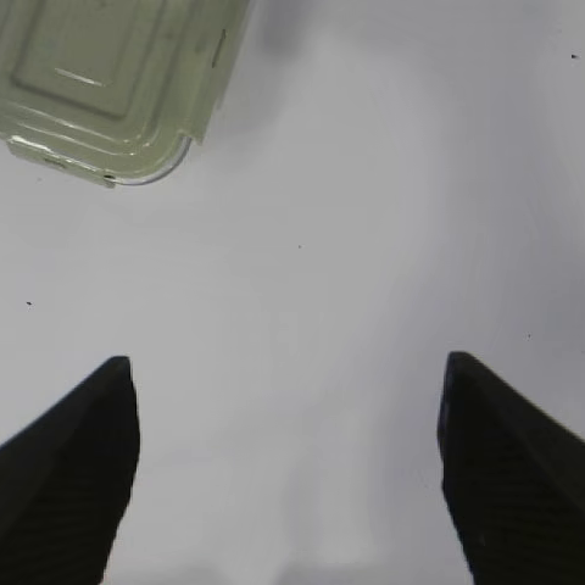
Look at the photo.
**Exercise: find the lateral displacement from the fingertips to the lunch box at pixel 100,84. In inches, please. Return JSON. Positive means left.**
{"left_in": 3.0}

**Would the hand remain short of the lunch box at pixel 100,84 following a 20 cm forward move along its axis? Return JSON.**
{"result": false}

